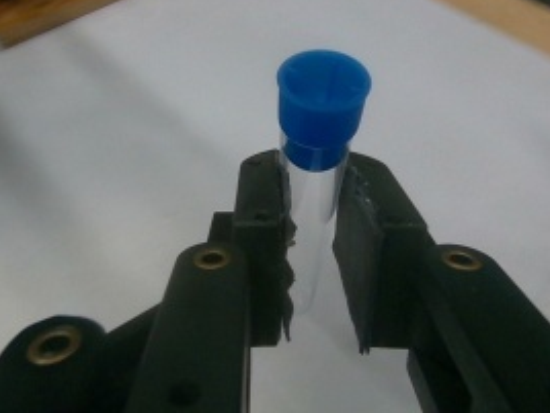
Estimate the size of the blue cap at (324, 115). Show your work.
True size ≈ 1.9 cm
Endpoints: (324, 50), (324, 169)
Size in the image = 169 - 50 = 119 px
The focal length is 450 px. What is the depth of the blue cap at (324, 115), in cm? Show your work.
Distance from the camera = focal length * true size / size in the image = 450 * 1.9 / 119 = 7.2 cm
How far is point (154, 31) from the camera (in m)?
0.347
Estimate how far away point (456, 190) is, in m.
0.259
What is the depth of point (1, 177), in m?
0.262
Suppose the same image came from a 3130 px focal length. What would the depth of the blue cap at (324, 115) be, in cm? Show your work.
Distance from the camera = focal length * true size / size in the image = 3130 * 1.9 / 119 = 50.0 cm
